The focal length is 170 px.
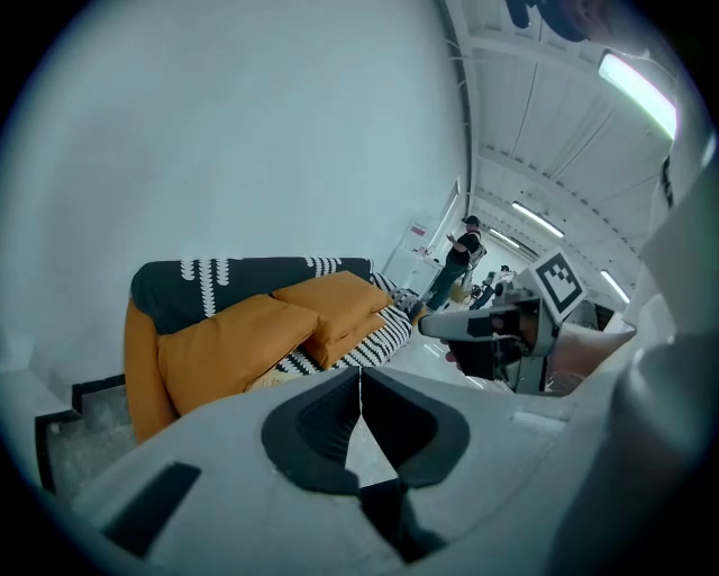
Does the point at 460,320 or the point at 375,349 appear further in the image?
the point at 375,349

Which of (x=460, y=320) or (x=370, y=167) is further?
(x=370, y=167)

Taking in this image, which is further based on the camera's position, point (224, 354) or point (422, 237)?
point (422, 237)

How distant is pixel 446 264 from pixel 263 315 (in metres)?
3.133

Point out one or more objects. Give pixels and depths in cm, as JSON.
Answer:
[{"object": "person", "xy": [454, 259], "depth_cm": 281.0}, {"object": "pillows", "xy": [229, 343], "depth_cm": 38.1}]

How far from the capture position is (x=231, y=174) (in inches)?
17.65

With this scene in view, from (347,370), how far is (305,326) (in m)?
0.490

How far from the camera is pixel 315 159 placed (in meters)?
0.662

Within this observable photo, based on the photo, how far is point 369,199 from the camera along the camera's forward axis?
112.2 cm

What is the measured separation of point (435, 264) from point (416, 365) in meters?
1.686

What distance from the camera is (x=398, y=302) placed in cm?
145.2

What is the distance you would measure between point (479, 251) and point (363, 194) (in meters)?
2.503

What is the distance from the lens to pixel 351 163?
2.718 ft

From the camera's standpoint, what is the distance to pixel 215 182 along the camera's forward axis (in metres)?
0.418

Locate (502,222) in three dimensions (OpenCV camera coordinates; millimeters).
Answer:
(4583, -2067, 4333)

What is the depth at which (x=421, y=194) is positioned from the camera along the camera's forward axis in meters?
1.757

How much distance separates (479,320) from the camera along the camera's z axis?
159 millimetres

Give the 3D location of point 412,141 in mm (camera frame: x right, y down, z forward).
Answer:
(428, -1183, 1102)
